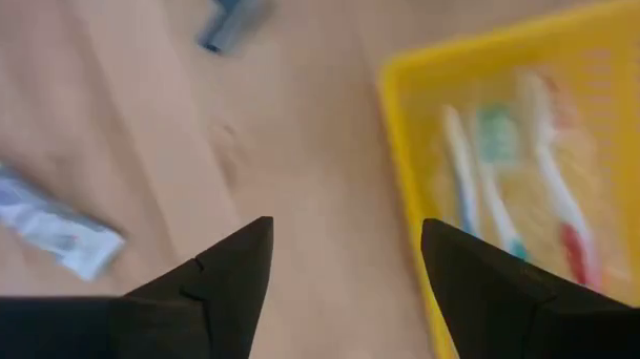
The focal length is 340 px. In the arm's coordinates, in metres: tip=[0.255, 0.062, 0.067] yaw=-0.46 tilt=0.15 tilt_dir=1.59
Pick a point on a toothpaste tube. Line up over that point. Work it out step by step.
Toothpaste tube: pixel (85, 244)
Spot straight below the gripper: (352, 174)
Gap right in the image ≈ -0.148 m
Gap up in the image ≈ -0.040 m
Image right, in the arm's axes = (cos(yaw), sin(yaw)) = (cos(-0.46), sin(-0.46)) = (0.896, -0.444)
Image up, in the arm's axes = (-sin(yaw), cos(yaw)) = (0.444, 0.896)
Move = gap right × image right + gap up × image up = -0.148 × (0.896, -0.444) + (-0.040) × (0.444, 0.896) = (-0.150, 0.030) m
Goal = tip + move = (0.255, 0.062) + (-0.150, 0.030) = (0.105, 0.092) m
Distance to move = √((-0.150)² + 0.030²) = 0.153 m
Lined up to begin with (within 0.02 m)? 0.153 ≥ 0.02, so no
